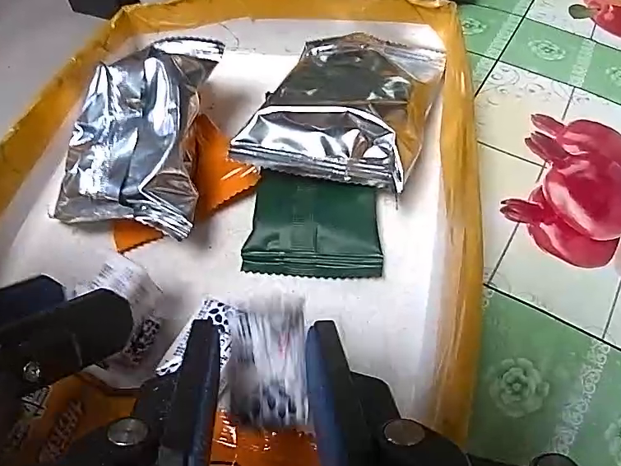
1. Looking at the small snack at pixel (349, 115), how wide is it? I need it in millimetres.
61 mm
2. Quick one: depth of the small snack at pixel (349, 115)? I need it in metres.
0.186 m
